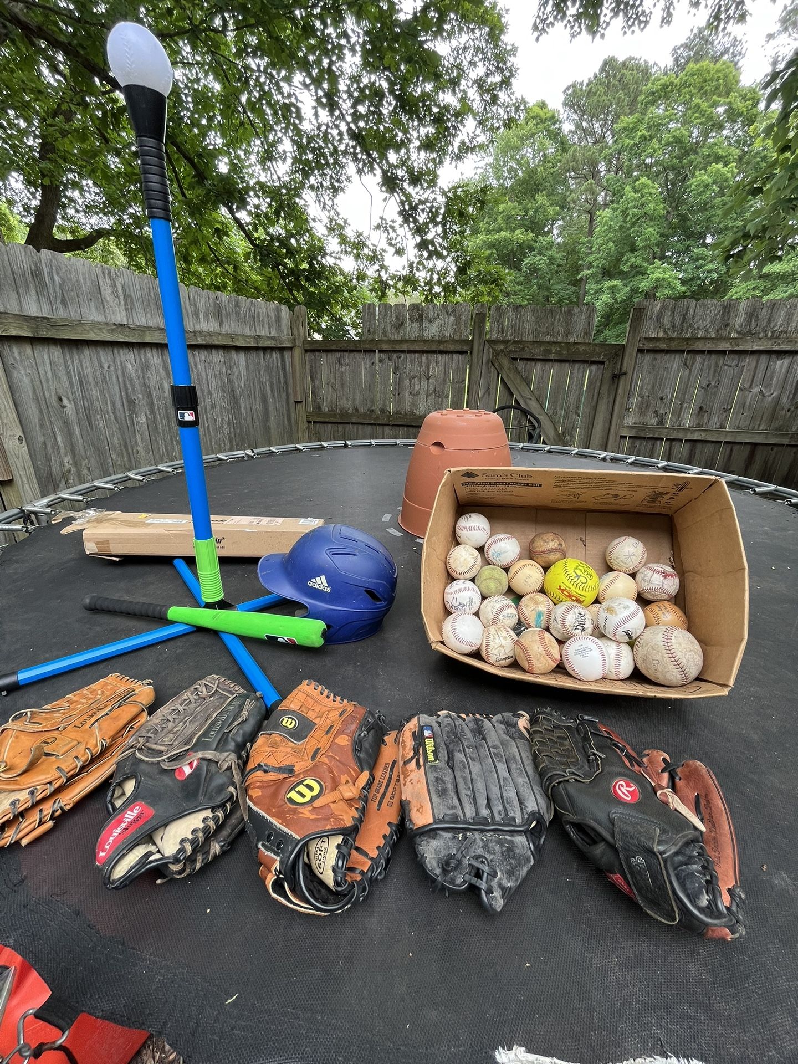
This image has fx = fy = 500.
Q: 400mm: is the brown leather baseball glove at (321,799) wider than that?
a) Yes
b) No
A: b
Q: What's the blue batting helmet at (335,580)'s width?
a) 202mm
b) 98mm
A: a
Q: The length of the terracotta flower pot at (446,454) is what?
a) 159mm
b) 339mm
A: b
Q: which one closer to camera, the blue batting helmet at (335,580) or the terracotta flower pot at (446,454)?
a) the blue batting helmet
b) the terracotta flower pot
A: a
